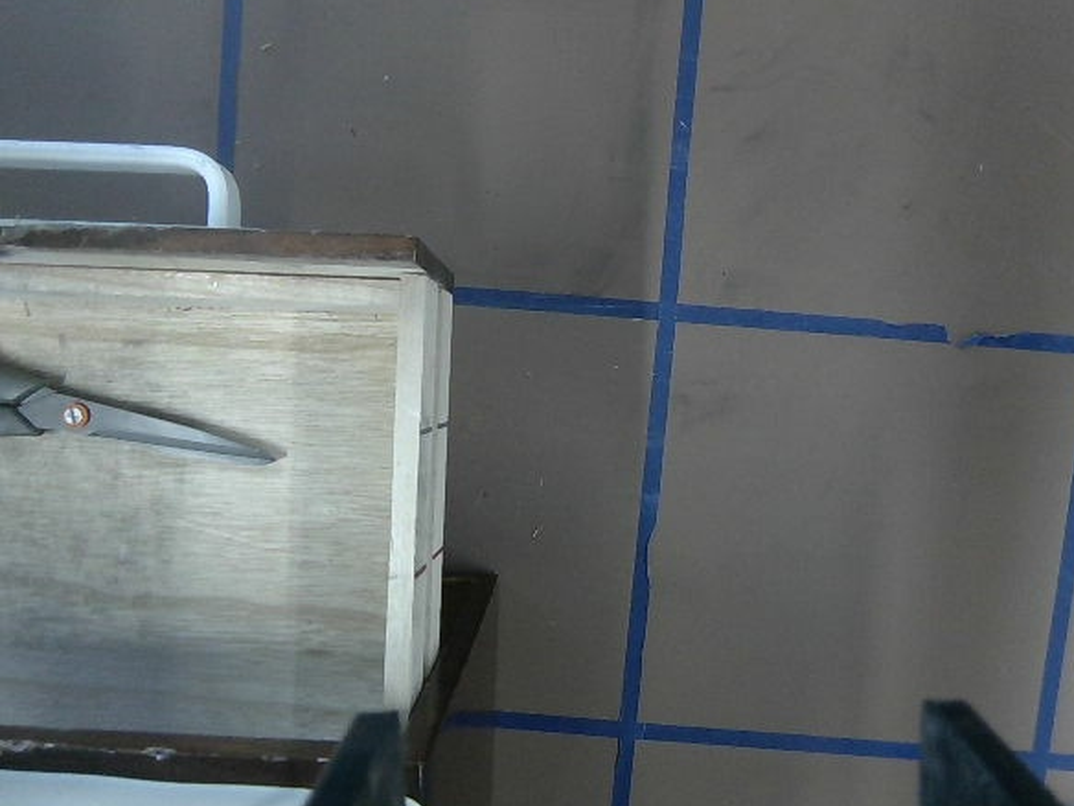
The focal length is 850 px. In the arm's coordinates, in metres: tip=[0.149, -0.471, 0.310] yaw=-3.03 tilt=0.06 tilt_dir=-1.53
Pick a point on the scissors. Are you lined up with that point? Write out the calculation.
Scissors: at (34, 411)
Where the gripper would land: (617, 496)
Gap right in the picture ≈ -0.238 m
Gap up in the picture ≈ 0.059 m
Picture right, in the arm's axes = (cos(yaw), sin(yaw)) = (cos(-3.03), sin(-3.03)) = (-0.994, -0.111)
Picture up, in the arm's axes = (-sin(yaw), cos(yaw)) = (0.111, -0.994)
Move = gap right × picture right + gap up × picture up = -0.238 × (-0.994, -0.111) + 0.059 × (0.111, -0.994) = (0.243, -0.032) m
New position = tip + move = (0.149, -0.471) + (0.243, -0.032) = (0.392, -0.503) m
Length of the move = √(0.243² + (-0.032)²) = 0.245 m
Lined up (within 0.02 m)? 0.245 ≥ 0.02, so no
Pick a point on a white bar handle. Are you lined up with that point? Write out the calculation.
White bar handle: at (19, 153)
Where the gripper would land: (617, 496)
Gap right in the picture ≈ -0.220 m
Gap up in the picture ≈ 0.154 m
Picture right, in the arm's axes = (cos(yaw), sin(yaw)) = (cos(-3.03), sin(-3.03)) = (-0.994, -0.111)
Picture up, in the arm's axes = (-sin(yaw), cos(yaw)) = (0.111, -0.994)
Move = gap right × picture right + gap up × picture up = -0.220 × (-0.994, -0.111) + 0.154 × (0.111, -0.994) = (0.236, -0.129) m
New position = tip + move = (0.149, -0.471) + (0.236, -0.129) = (0.385, -0.600) m
Length of the move = √(0.236² + (-0.129)²) = 0.269 m
Lined up (within 0.02 m)? 0.269 ≥ 0.02, so no
